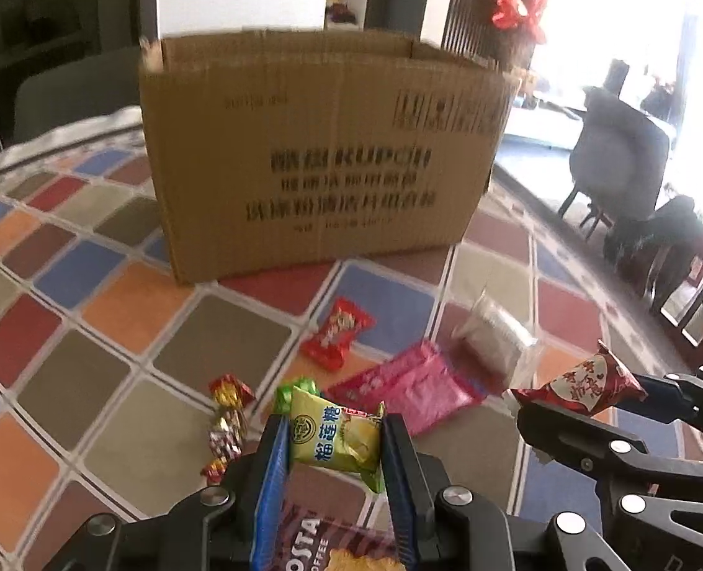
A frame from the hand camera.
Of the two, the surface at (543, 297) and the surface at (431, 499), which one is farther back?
The surface at (543, 297).
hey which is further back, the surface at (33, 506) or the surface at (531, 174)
The surface at (531, 174).
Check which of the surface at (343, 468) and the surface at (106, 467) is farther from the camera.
The surface at (106, 467).
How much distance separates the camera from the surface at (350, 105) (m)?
Around 0.193 m.
